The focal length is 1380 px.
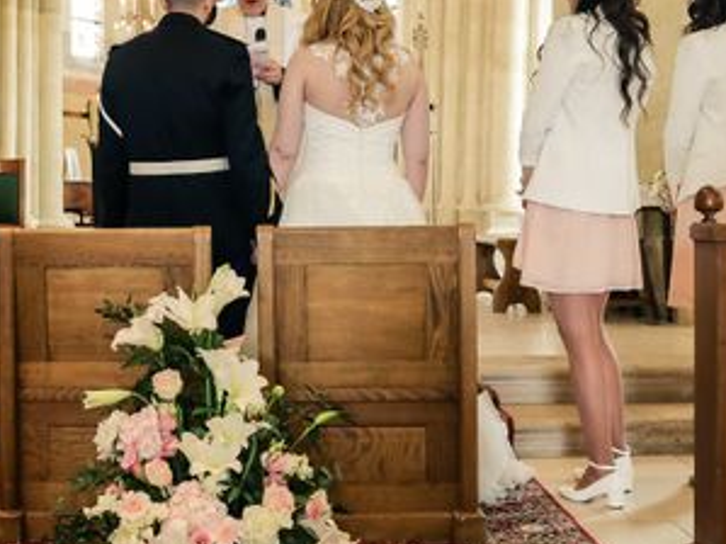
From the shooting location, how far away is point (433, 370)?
4174 millimetres

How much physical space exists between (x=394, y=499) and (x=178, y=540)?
972 millimetres

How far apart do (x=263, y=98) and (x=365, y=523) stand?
2.40 meters

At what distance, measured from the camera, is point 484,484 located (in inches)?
184

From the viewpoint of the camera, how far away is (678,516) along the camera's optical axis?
4.72 m

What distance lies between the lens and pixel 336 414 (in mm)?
3839

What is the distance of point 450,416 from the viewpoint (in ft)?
13.8

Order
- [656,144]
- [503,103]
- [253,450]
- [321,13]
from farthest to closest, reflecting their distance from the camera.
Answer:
[503,103]
[656,144]
[321,13]
[253,450]

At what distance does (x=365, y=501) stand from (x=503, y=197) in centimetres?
1156

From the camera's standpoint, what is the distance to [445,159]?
16.0 meters

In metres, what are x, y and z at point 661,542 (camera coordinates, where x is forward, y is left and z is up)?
(4.37, -0.89, -0.81)

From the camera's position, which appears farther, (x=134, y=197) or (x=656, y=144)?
(x=656, y=144)

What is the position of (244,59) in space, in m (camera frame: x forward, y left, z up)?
(4.39, 0.38, 0.68)

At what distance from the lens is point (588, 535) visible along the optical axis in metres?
4.41

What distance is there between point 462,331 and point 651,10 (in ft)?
15.2

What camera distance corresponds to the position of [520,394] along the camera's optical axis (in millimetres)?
6223

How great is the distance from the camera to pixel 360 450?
4176 millimetres

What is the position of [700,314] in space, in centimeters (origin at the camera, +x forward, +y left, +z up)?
(399, -93, -11)

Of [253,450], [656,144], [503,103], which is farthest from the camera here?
[503,103]

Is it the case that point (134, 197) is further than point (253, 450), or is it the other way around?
point (134, 197)

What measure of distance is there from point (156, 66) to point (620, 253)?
1.63 m

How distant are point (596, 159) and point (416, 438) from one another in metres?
1.13

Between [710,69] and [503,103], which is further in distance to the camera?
[503,103]
